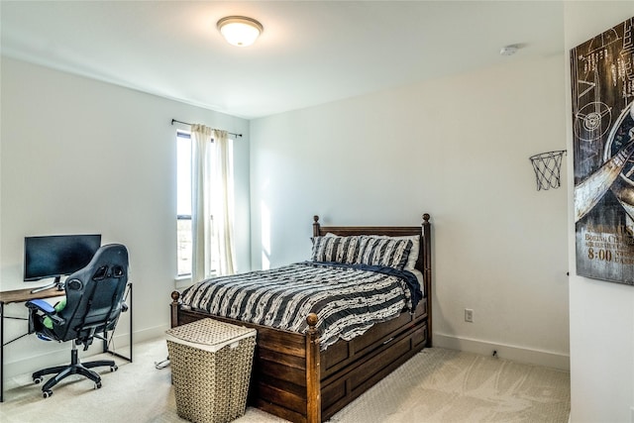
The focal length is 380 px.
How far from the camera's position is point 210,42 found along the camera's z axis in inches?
117

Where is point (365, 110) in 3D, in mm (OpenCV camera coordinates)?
(549, -1154, 4371)

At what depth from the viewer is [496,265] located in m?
3.52

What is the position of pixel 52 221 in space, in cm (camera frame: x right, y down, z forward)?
(-237, 9, 344)

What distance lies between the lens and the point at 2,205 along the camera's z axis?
316 centimetres

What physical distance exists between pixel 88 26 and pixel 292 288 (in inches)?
92.7

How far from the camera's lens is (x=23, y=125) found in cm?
329

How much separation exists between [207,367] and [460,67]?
10.8 feet

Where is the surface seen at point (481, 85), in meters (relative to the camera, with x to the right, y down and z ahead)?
(1.56, -1.19, 3.61)

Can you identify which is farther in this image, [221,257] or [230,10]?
[221,257]

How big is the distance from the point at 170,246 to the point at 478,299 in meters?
3.30

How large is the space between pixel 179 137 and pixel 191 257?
1429 millimetres

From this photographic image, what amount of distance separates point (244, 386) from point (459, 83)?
3273mm

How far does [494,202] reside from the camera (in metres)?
3.54

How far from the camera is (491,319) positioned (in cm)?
354

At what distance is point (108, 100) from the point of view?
3840 millimetres

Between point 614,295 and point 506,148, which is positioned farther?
point 506,148

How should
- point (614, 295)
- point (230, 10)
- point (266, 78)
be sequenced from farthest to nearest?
point (266, 78) → point (230, 10) → point (614, 295)

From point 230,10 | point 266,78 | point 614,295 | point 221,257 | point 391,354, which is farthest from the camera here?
point 221,257

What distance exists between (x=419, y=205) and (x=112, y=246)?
9.35ft

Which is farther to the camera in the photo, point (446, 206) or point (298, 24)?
point (446, 206)

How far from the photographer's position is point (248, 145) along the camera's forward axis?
5.40 m

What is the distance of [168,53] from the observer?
3.17 m
